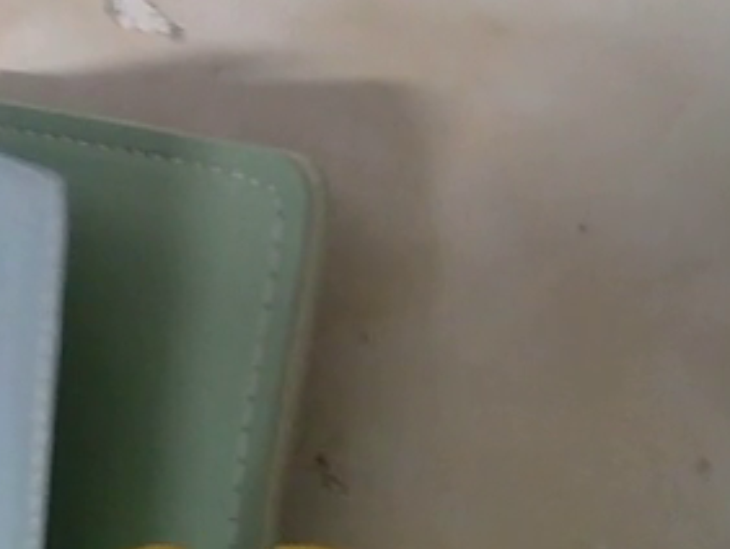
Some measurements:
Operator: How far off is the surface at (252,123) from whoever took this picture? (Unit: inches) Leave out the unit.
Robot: 4
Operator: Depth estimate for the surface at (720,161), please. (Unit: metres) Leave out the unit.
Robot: 0.09
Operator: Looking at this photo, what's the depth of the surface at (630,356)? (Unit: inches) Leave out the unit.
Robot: 4
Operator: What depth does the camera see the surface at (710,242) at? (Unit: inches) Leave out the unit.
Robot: 4
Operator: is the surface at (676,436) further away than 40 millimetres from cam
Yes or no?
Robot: Yes.
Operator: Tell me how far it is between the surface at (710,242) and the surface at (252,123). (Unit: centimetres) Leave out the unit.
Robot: 5
